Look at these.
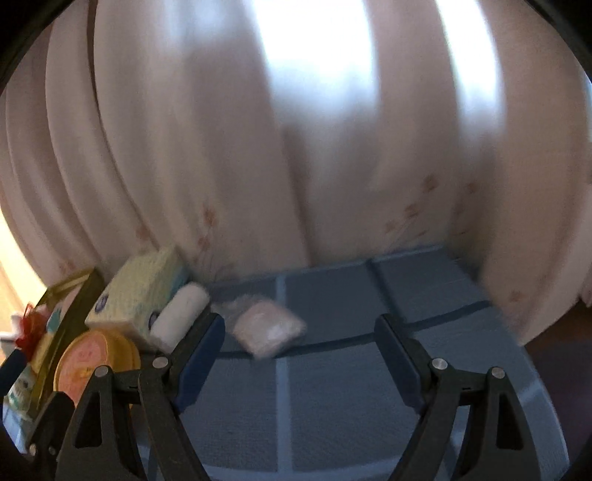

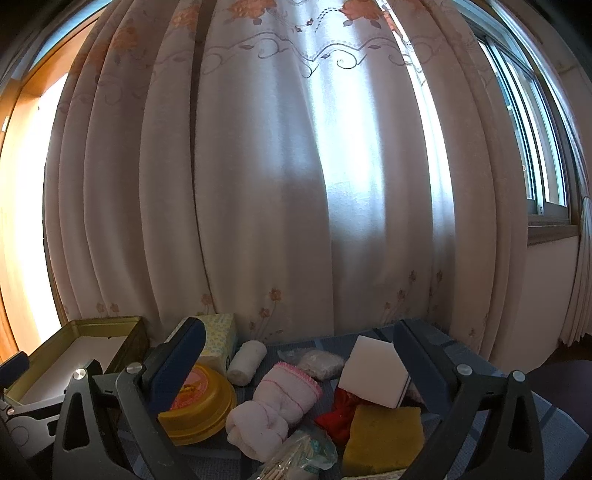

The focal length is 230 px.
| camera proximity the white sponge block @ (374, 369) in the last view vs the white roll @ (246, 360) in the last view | white sponge block |
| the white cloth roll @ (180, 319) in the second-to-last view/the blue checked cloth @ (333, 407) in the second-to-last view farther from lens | white cloth roll |
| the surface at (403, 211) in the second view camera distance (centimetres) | 32.6 |
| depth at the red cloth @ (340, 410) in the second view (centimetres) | 16.4 |
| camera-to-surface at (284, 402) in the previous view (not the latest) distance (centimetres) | 13.8 |
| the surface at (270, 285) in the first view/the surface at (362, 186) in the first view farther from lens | surface at (270, 285) in the first view |
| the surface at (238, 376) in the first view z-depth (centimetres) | 16.0 |
